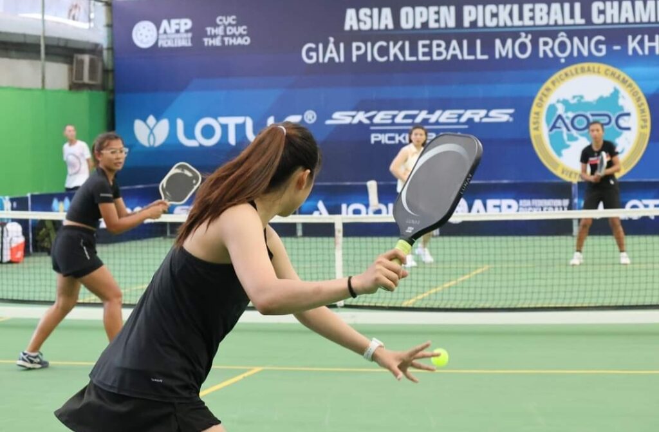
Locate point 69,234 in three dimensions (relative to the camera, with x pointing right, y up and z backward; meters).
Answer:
(-1.71, -0.12, -7.34)

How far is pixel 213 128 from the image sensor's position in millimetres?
20078

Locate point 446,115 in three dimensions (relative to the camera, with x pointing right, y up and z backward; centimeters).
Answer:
(202, 173, -1930)

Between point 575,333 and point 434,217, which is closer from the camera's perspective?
point 434,217

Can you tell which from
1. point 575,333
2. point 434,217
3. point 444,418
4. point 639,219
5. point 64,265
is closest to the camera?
point 434,217

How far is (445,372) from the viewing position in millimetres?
7422

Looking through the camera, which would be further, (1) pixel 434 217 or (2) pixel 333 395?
(2) pixel 333 395

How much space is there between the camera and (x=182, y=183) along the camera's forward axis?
8141mm

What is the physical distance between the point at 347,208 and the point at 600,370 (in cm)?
1148

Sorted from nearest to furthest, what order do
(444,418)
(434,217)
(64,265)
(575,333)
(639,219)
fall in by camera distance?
(434,217) → (444,418) → (64,265) → (575,333) → (639,219)

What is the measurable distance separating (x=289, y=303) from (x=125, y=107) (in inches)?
718

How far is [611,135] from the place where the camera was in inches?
748

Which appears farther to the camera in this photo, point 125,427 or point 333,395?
point 333,395

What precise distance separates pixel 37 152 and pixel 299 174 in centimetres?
1658

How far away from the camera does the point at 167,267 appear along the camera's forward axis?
3.17 meters

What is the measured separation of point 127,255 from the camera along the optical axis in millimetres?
16281

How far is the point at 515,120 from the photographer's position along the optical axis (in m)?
19.2

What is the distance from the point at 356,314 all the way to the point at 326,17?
10.8 metres

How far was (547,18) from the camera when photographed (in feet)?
62.0

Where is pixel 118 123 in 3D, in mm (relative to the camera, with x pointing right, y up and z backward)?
(-3897, 1713, -20656)

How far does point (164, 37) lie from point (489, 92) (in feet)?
19.5

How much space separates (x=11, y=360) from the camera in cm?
808

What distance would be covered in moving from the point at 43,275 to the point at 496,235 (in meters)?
7.70
